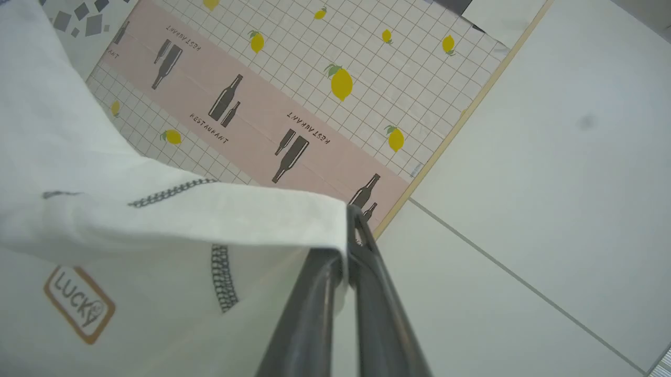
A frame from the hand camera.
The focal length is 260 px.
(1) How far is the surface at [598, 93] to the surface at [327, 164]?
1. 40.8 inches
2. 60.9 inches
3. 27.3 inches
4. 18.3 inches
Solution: 1
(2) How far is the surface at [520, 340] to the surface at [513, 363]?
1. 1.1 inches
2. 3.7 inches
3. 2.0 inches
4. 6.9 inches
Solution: 2
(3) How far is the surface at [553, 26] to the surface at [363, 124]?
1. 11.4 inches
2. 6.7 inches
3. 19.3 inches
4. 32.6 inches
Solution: 4
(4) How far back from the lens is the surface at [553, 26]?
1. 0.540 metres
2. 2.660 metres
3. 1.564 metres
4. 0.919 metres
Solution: 4
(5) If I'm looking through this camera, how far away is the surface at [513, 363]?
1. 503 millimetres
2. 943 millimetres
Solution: 2
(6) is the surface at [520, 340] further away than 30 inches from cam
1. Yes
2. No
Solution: 1
